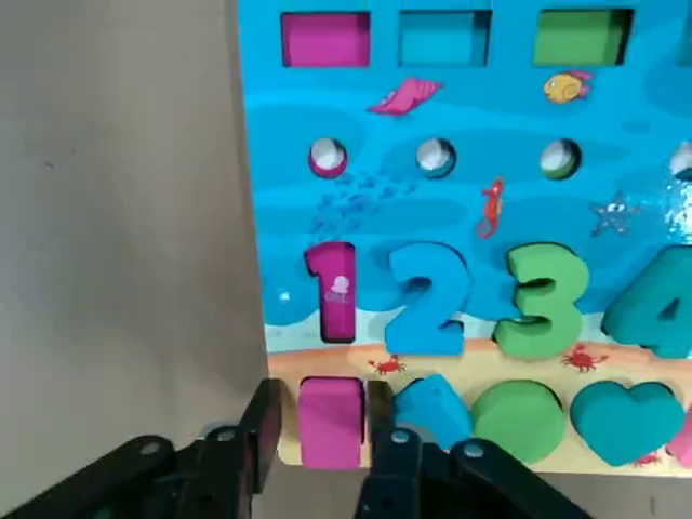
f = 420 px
- Which is farther from the spot the photo was taken from, the spot at [65, 22] or the spot at [32, 388]?
= spot at [32, 388]
- Estimate the distance from the camera to the spot at [347, 78]. In centimetres, please. Digits only.
= 12.0
- Which is nearer to us in this shot, the spot at [106, 387] or the spot at [351, 174]?
= spot at [351, 174]
- Looking at this photo, what's the depth of the spot at [360, 109]? In centimetres, please. Digits only.
= 12.3
- Quick one: depth of the spot at [389, 61]? In centimetres, please. Digits only.
= 11.8
- What's the as-the-crow-flies distance from the spot at [106, 387] to the spot at [347, 78]? In centimetres, please. Digits only.
= 14.9
